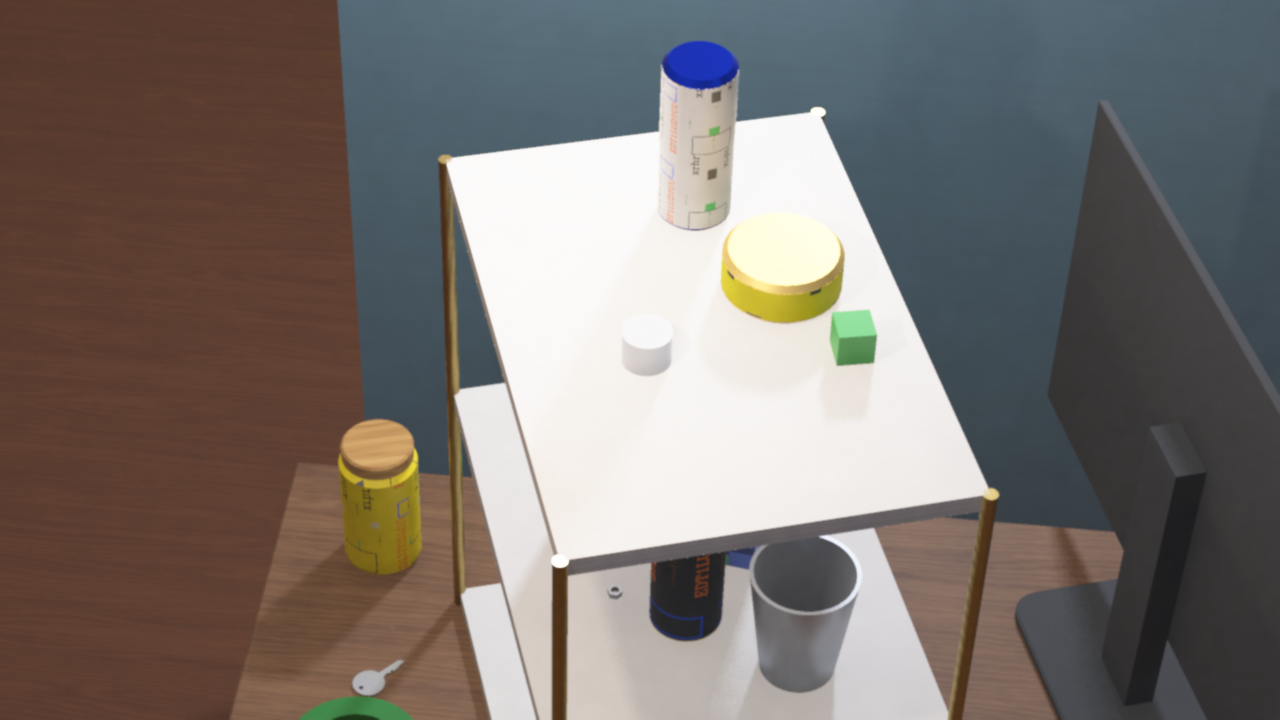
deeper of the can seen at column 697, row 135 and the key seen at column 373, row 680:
the key
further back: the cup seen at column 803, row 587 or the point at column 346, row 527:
the point at column 346, row 527
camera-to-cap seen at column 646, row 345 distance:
1.80 metres
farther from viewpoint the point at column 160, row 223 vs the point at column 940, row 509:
the point at column 160, row 223
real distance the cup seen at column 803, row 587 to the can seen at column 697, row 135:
0.33 metres
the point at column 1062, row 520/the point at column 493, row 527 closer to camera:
the point at column 493, row 527
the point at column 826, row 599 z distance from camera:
1.93 metres
